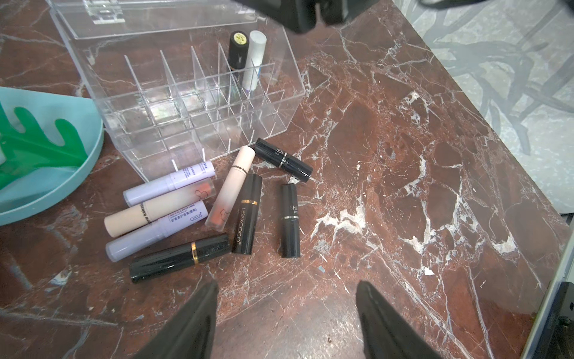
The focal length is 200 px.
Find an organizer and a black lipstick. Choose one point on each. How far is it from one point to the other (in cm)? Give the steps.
Organizer: pixel (180, 114), depth ≈ 23.8 cm
Black lipstick: pixel (268, 152), depth ≈ 24.0 cm
Offset in the image plane ≈ 11.2 cm
Depth offset = 24.0 − 23.8 = 0.2 cm
Straight-line distance = √(offset in the image plane² + depth offset²) = √(11.2² + 0.2²) = 11.2 cm
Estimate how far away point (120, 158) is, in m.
0.204
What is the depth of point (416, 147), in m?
0.355
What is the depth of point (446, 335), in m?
0.246
